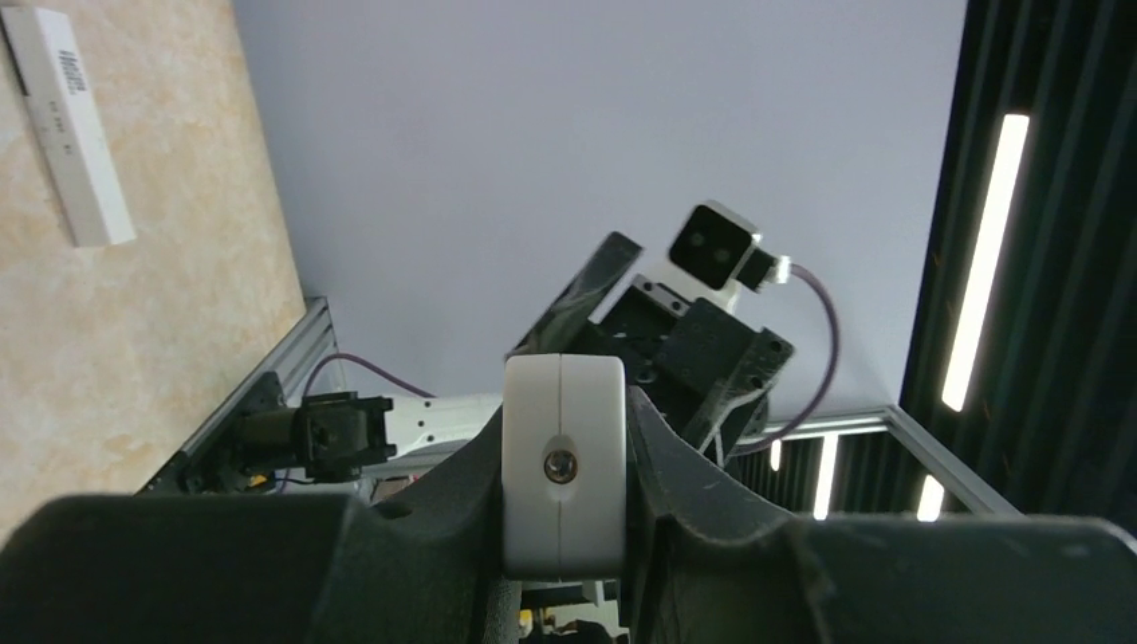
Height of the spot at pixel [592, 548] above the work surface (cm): 33.0
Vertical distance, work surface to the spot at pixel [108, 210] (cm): 2.5
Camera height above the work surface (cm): 32.6
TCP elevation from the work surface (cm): 33.3
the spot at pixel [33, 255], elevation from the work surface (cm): 0.0
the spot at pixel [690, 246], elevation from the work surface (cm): 41.7
